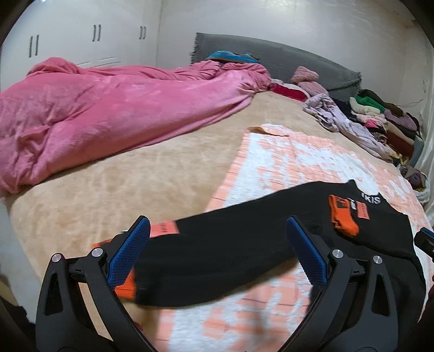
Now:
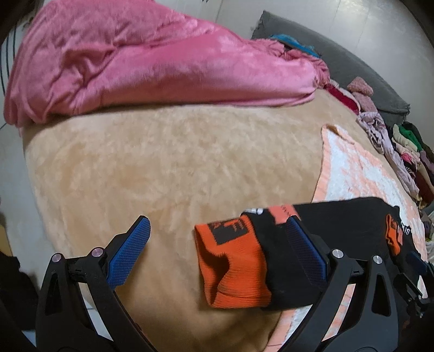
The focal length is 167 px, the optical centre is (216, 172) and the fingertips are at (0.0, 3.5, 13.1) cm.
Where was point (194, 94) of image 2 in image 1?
[110, 147]
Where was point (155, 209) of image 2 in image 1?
[78, 238]
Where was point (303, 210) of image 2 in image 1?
[186, 223]
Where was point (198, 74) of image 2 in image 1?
[106, 132]
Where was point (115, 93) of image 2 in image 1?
[56, 163]
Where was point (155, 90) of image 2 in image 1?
[81, 153]
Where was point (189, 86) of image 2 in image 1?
[103, 143]
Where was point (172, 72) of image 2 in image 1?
[86, 137]
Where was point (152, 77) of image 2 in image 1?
[74, 145]
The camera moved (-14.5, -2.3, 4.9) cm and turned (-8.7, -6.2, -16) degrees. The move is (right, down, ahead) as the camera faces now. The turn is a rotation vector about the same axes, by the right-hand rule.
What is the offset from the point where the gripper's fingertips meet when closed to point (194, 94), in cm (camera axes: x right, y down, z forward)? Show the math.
Same point in image 1: (110, 147)
Lens distortion: too large to triangulate
Depth by eye ≈ 30.0 cm
Right of the camera ≈ -4.4 cm
Down from the camera ≈ -15.3 cm
Offset = (right, down, depth) - fingertips = (-4.4, -15.3, 30.0) - (0.0, 3.5, 13.1) = (-4.4, -18.8, 16.9) cm
Would closing now pinch that exact spot? no
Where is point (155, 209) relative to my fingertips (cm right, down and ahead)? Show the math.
Same point in image 1: (78, 238)
Lens distortion: too large to triangulate
Depth by eye ≈ 15.6 cm
Right of the camera ≈ -6.1 cm
Down from the camera ≈ 3.7 cm
Offset = (right, down, depth) - fingertips = (-6.1, 3.7, 15.6) - (0.0, 3.5, 13.1) = (-6.1, 0.2, 2.5) cm
Would closing now pinch that exact spot? no
